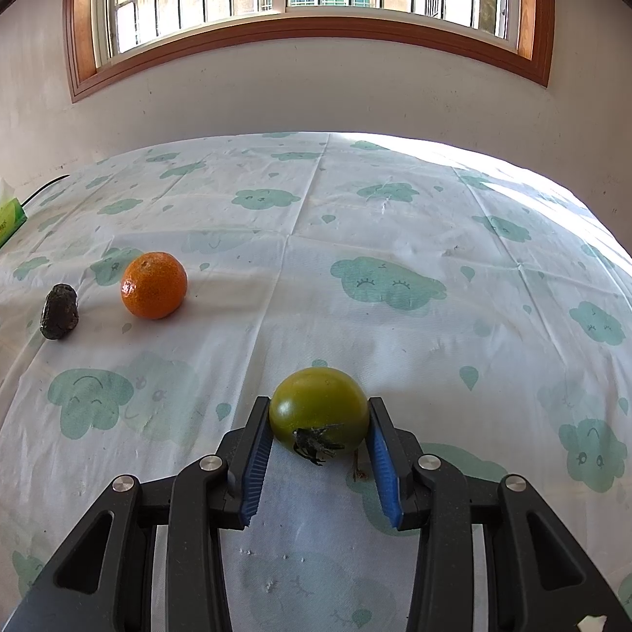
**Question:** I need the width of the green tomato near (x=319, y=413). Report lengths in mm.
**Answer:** 35

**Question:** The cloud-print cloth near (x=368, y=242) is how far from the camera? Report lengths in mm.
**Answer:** 205

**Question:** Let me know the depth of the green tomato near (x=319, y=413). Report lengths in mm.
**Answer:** 95

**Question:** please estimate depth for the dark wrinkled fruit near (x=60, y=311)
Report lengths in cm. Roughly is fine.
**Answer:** 14

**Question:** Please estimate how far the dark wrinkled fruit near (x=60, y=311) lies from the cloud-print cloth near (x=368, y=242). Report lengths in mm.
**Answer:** 217

